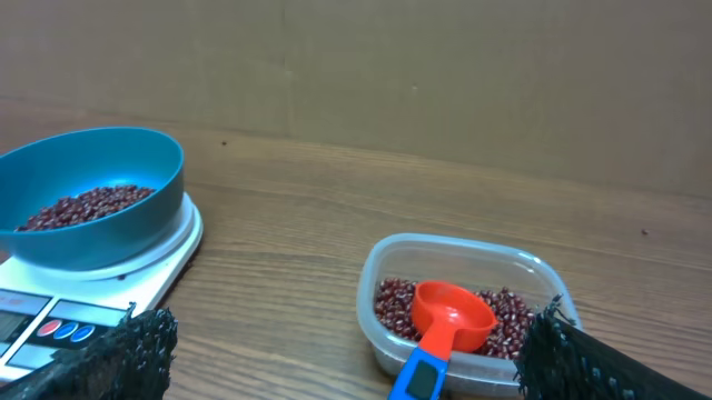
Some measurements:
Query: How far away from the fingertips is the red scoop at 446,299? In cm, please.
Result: Around 23.8 centimetres.
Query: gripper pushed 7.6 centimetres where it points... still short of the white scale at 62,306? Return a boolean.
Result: True
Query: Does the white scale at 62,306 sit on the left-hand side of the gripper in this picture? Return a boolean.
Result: True
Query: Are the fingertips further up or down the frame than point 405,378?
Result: Up.
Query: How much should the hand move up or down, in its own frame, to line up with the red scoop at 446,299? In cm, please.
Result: Down: 13.8 centimetres.
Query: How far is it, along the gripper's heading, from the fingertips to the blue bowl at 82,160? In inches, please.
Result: Around 11.3 inches.
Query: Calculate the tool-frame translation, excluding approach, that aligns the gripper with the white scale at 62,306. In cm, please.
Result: Left: 24.4 centimetres, down: 13.6 centimetres.
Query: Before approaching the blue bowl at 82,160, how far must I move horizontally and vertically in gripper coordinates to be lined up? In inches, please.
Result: Left: 11.3 inches, down: 2.0 inches.
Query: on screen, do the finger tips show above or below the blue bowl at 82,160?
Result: Below.
